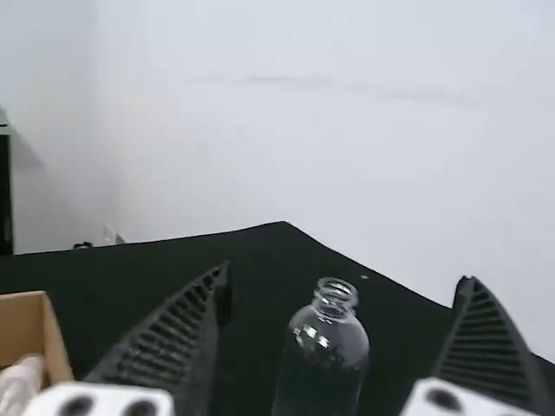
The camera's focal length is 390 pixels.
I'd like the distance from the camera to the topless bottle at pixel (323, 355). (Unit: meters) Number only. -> 0.158
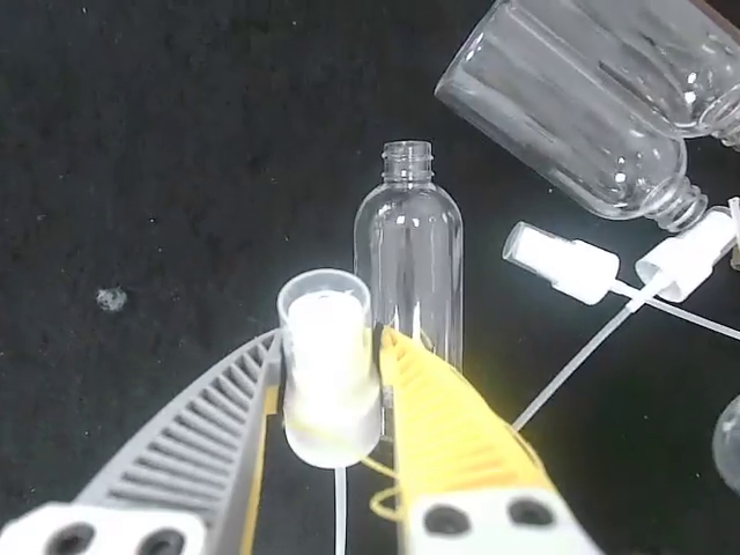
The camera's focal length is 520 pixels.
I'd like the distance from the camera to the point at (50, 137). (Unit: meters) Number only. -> 0.222
